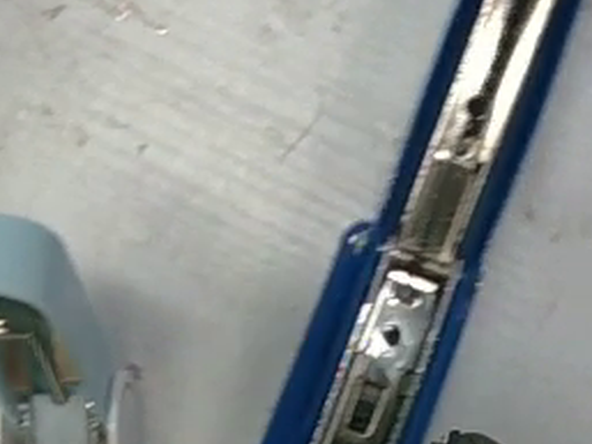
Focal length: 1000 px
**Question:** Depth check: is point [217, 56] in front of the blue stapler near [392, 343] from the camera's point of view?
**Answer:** nope

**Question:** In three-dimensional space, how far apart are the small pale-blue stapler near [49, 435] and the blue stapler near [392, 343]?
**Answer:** 7.6 cm

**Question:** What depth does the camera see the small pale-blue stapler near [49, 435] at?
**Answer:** 20.9 cm

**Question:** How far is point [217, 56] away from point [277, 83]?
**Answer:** 1.5 cm

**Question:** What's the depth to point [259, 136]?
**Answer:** 23.3 cm

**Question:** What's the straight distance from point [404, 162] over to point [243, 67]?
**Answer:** 4.3 cm

